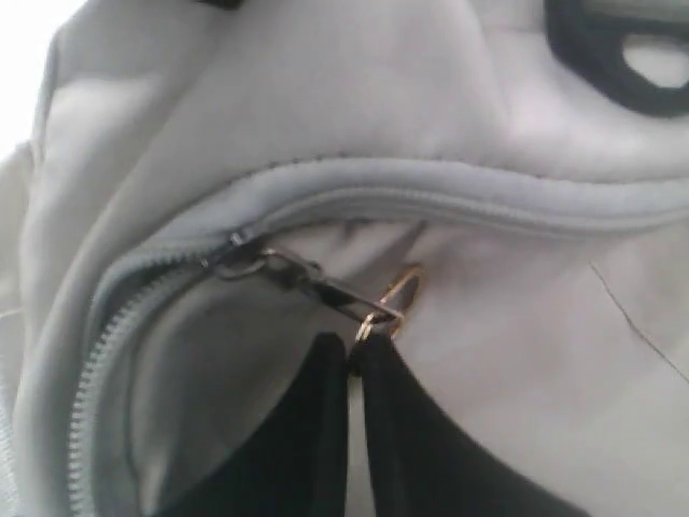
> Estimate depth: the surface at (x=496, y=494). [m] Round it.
I'd say 0.06 m.
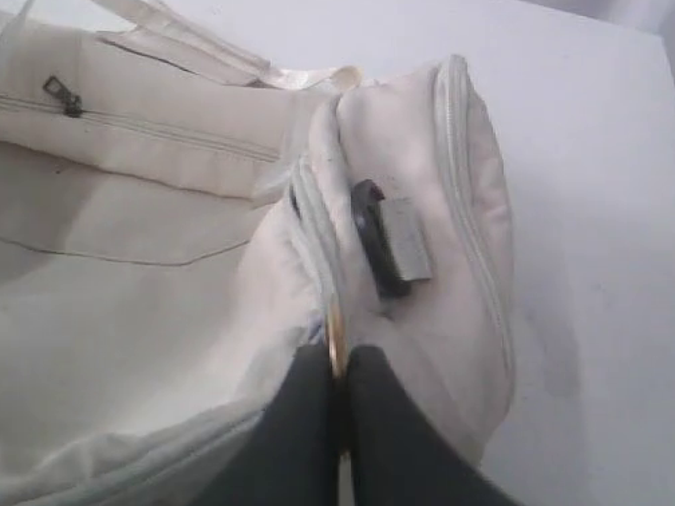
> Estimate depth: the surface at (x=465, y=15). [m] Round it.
I'd say 0.66 m.
